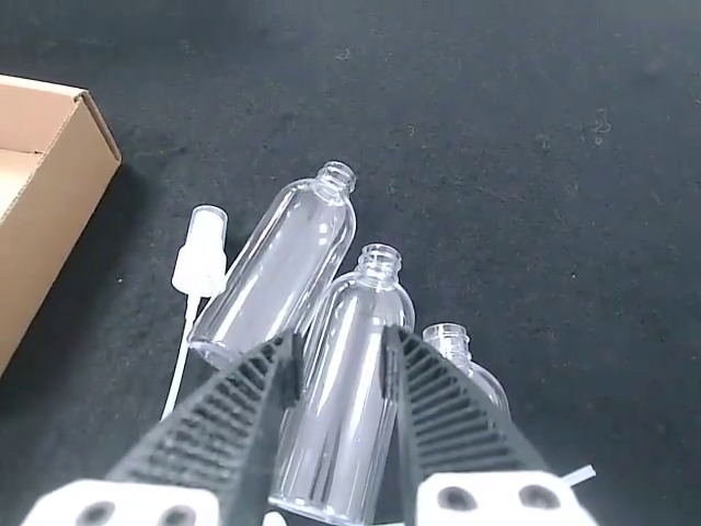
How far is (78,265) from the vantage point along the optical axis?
23.4 centimetres

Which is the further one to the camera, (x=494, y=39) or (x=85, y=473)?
(x=494, y=39)

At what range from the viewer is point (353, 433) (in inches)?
6.73

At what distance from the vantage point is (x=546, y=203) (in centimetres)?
24.0

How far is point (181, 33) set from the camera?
0.298m

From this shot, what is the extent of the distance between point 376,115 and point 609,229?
129 millimetres

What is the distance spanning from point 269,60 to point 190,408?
234 mm

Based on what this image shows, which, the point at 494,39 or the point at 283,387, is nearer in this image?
the point at 283,387

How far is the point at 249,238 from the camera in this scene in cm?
23.5

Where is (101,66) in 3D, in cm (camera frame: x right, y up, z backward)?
(-14.0, 11.2, -28.8)

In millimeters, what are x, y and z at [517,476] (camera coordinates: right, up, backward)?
(28, -35, -81)

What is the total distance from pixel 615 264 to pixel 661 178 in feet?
0.188

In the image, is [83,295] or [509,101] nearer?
[83,295]

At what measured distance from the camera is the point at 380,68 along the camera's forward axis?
0.281 metres

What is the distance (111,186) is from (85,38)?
0.112 m

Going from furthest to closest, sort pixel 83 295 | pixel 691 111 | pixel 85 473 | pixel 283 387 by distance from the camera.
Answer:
pixel 691 111 > pixel 83 295 > pixel 85 473 > pixel 283 387

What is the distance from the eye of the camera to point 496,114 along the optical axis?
265 mm

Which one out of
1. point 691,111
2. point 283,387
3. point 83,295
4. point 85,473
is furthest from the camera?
point 691,111

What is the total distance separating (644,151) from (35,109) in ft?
0.972

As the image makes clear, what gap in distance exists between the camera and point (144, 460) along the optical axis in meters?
0.088

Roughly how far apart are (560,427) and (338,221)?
0.122 metres

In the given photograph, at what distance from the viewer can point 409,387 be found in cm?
11.2

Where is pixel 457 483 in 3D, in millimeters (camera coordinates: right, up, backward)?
(18, -36, -79)
